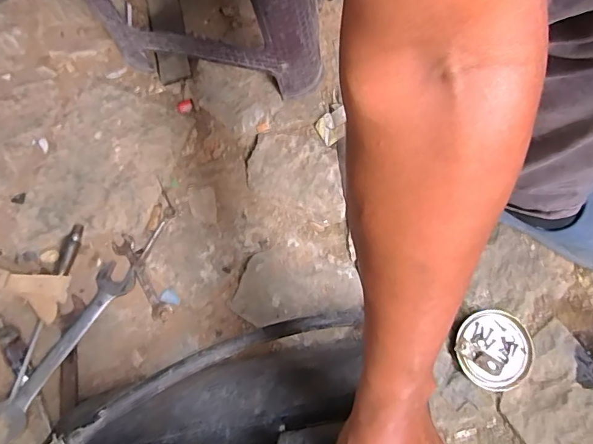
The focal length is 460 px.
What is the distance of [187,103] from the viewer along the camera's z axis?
737mm

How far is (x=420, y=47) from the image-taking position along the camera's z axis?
0.188 meters

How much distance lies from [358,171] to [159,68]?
1.931 feet

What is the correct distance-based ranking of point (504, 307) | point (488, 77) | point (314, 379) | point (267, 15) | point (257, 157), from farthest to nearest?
point (257, 157) → point (504, 307) → point (267, 15) → point (314, 379) → point (488, 77)

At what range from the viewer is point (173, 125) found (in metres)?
0.722

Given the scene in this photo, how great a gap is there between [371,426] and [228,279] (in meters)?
0.408

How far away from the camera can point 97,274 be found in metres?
0.706

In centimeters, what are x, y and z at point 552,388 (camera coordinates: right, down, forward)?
(35.0, 22.7, 60.7)

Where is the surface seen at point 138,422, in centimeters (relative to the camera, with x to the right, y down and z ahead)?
(-16.1, 20.6, 48.8)

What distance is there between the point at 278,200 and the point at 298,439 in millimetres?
369

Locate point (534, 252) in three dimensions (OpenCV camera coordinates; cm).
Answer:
(34.4, 4.4, 64.6)

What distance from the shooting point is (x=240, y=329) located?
0.667 metres

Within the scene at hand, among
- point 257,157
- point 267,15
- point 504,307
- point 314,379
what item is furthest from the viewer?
point 257,157

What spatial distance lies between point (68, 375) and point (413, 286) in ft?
1.940

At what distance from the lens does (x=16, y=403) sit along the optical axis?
64.7cm

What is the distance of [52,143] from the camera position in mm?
737

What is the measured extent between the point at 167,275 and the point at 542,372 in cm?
55.6

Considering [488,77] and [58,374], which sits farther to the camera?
[58,374]

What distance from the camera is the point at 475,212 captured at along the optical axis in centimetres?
22.1

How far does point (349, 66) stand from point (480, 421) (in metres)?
0.571

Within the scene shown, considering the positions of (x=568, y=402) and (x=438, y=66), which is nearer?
(x=438, y=66)

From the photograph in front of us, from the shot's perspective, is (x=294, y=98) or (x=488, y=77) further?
(x=294, y=98)

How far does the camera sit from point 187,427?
0.461 metres
